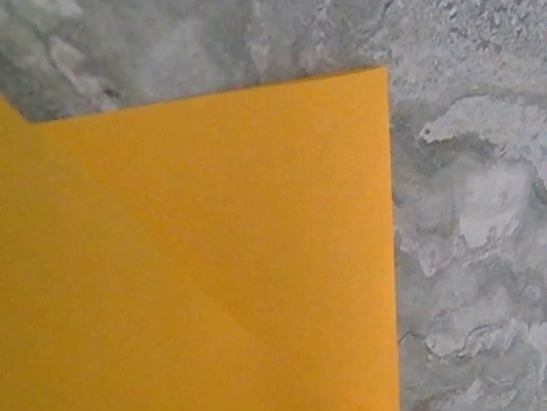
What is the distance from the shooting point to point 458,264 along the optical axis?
10.5 cm

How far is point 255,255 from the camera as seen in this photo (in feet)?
0.24

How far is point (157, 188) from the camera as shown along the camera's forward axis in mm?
64

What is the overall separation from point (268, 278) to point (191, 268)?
1.1 cm

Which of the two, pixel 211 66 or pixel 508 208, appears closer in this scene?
pixel 211 66

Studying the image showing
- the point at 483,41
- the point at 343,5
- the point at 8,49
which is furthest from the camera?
the point at 483,41

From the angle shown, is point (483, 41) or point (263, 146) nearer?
point (263, 146)

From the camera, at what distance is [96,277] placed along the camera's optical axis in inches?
2.34

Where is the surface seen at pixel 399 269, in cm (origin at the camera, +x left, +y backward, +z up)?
(-2.0, -9.4, -1.0)

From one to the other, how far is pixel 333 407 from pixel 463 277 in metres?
0.04

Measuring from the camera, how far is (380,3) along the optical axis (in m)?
0.08

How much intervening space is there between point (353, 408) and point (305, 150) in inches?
1.54

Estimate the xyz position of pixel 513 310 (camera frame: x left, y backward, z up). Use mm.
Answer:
(-50, -122, -22)

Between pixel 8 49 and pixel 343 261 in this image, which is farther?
pixel 343 261

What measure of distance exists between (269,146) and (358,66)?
0.02 m

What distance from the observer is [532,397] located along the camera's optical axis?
0.448ft

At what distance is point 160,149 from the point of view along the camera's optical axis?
0.209ft

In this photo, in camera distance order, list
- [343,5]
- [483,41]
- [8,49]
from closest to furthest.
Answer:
[8,49]
[343,5]
[483,41]

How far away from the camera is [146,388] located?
0.06 meters

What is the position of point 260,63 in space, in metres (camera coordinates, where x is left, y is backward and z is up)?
(0.001, -0.071, 0.016)

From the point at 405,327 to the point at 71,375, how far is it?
57mm

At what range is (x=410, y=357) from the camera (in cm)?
10.0

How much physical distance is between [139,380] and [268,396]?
19 millimetres
